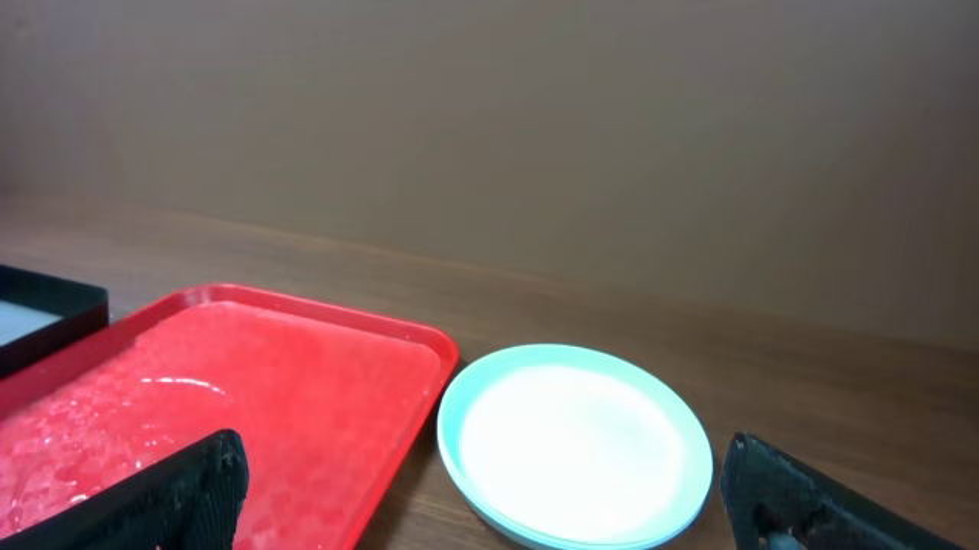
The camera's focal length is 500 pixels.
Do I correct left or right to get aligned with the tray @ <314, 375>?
left

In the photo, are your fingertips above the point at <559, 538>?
yes

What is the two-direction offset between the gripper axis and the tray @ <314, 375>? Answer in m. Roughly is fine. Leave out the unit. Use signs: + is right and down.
[-0.14, 0.17]

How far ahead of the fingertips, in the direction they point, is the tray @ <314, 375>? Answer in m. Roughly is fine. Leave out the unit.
0.26

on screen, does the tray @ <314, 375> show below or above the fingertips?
above

